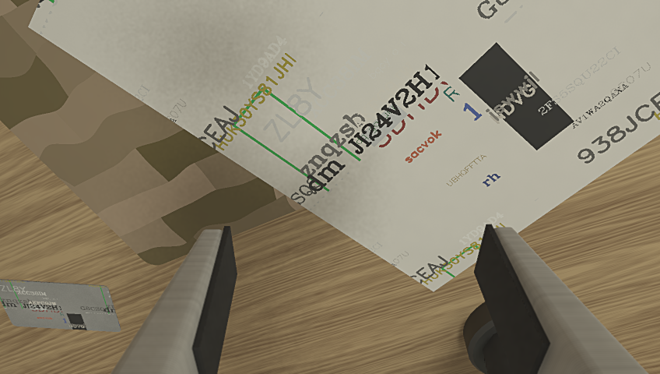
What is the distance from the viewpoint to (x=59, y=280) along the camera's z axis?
0.338 metres

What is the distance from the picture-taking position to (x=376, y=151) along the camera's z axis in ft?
0.883

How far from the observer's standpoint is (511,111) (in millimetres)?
253

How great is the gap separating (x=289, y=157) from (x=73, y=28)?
5.08 inches

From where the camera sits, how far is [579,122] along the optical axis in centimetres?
25.6

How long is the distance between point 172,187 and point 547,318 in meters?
0.243

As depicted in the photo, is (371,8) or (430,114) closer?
(371,8)

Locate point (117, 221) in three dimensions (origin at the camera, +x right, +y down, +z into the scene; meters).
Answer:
(-0.141, 0.023, 0.304)

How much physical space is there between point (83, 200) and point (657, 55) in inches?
13.34

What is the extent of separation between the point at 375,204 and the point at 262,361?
0.191 metres

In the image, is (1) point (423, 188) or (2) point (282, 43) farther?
(1) point (423, 188)

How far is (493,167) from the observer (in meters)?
0.274

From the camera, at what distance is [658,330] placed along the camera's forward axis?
36.0 centimetres

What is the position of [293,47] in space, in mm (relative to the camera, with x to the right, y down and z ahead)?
(-19, -71, 234)

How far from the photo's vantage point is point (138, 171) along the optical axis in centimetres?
28.0

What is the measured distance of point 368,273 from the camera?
32.8 cm

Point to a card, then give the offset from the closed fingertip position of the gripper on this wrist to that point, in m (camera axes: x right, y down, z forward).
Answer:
(58,305), offset (-0.216, 0.075, 0.229)

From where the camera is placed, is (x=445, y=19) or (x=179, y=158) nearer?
(x=445, y=19)
